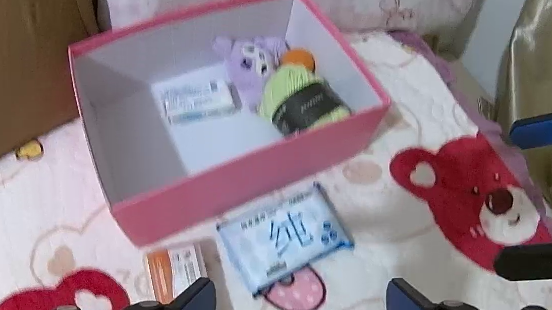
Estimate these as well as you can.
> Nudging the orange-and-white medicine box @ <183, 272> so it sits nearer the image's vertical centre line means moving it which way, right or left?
Right
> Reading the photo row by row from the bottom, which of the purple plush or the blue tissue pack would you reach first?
The blue tissue pack
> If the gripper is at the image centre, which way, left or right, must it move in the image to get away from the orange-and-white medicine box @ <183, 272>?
Right
